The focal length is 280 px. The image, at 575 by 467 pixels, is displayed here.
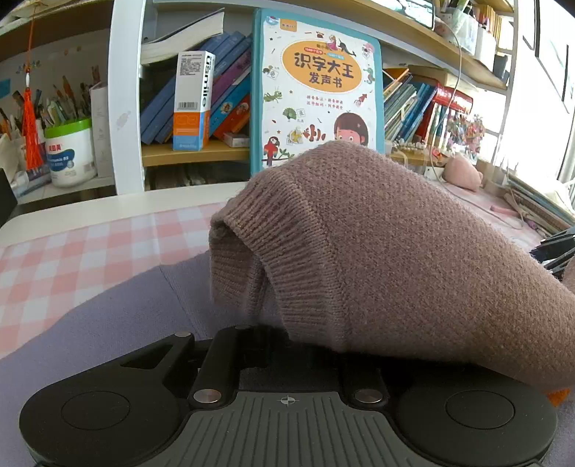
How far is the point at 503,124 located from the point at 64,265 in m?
1.016

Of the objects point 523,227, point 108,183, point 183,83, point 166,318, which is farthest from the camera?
point 523,227

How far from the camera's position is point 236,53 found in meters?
0.366

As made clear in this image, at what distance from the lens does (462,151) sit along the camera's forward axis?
63.6 cm

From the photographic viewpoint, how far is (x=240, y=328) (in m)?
0.096

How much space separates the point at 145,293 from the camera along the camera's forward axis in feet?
0.546

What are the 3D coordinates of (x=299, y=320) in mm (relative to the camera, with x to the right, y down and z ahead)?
(3, 25, 75)

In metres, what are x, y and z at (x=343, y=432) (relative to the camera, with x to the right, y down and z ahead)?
(0.012, 0.041, 0.045)

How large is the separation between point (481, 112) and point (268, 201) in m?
0.930

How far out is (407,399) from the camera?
52 millimetres

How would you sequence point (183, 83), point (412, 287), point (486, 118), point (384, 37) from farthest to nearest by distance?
point (486, 118) > point (384, 37) > point (183, 83) > point (412, 287)

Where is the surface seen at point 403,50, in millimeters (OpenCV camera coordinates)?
(277, -449, 514)

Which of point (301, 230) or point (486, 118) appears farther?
point (486, 118)

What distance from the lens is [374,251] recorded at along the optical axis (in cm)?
6.6

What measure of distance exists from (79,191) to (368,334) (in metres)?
0.448

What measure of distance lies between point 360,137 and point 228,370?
17.42 inches

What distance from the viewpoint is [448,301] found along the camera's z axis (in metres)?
0.059

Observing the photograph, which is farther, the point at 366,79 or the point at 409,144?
the point at 409,144

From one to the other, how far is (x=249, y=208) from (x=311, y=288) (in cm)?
2.8

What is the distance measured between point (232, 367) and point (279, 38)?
1.415 feet

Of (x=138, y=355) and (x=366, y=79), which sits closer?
(x=138, y=355)

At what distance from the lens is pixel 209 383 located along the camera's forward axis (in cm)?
6.2

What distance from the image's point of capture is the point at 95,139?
324mm
